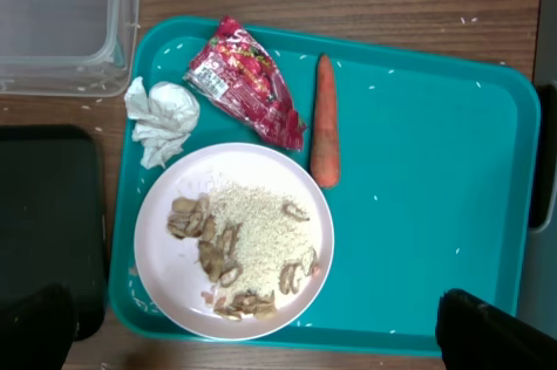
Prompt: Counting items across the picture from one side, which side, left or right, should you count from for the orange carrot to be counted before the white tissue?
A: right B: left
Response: A

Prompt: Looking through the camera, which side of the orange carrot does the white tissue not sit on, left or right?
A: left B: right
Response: B

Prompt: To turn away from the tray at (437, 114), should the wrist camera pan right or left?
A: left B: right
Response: A

